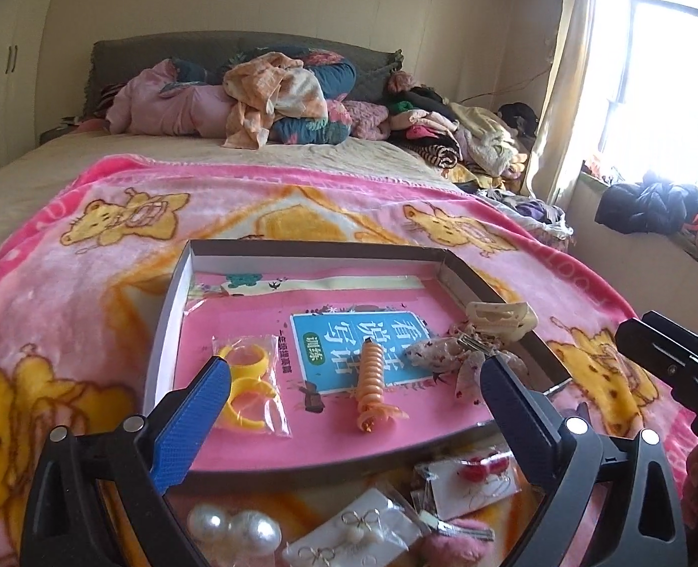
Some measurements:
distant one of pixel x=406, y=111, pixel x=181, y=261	Pixel x=406, y=111
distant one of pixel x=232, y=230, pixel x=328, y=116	Pixel x=328, y=116
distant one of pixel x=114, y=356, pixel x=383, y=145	Pixel x=383, y=145
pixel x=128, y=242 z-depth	31.0 cm
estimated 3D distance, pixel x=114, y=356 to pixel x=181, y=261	10.2 cm
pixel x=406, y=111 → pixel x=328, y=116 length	66.7 cm
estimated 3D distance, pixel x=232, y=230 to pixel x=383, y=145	123.4 cm
